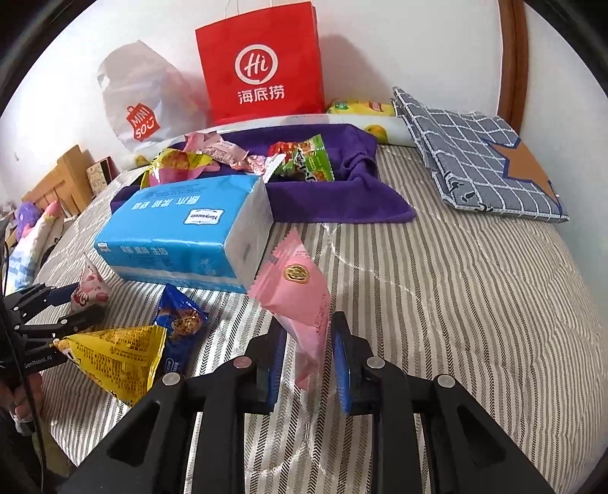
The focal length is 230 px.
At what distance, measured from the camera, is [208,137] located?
1.061 feet

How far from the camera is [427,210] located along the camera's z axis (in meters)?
0.225

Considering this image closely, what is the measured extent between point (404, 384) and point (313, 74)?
44.1cm

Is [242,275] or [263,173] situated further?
[263,173]

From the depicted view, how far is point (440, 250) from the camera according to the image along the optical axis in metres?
0.185

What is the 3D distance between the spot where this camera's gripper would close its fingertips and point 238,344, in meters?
0.052

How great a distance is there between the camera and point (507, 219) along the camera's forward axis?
0.210 m

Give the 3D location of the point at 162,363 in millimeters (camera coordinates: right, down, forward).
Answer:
(-93, 66, 117)

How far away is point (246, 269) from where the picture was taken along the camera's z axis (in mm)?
161

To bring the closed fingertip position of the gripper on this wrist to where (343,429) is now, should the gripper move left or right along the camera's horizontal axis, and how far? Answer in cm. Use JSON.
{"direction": "right", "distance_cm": 1.8}

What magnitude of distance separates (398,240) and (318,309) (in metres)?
0.123

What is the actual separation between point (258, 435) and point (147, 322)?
0.413ft

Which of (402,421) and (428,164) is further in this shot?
(428,164)

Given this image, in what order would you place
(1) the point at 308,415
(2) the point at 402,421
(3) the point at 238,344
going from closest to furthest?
(2) the point at 402,421, (1) the point at 308,415, (3) the point at 238,344

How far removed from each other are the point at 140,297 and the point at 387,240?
22.9cm

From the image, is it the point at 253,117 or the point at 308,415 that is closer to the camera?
the point at 308,415

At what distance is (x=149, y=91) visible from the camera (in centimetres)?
29.6

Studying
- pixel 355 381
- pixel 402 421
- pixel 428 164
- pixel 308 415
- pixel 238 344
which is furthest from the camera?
pixel 428 164

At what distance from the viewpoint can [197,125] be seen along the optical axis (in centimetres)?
40.6

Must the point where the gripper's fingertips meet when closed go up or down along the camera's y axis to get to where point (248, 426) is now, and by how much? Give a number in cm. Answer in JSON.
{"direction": "down", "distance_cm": 6.0}

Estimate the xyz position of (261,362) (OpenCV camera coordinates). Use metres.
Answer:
(-0.017, 0.038, 0.078)

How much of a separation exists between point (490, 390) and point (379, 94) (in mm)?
566

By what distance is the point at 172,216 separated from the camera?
14.6 centimetres

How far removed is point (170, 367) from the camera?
0.119 m

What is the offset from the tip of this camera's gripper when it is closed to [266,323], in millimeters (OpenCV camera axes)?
(-30, 7, 22)

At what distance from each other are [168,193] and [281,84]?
0.314m

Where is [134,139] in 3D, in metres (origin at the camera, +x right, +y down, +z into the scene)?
(-0.413, -0.283, 0.385)
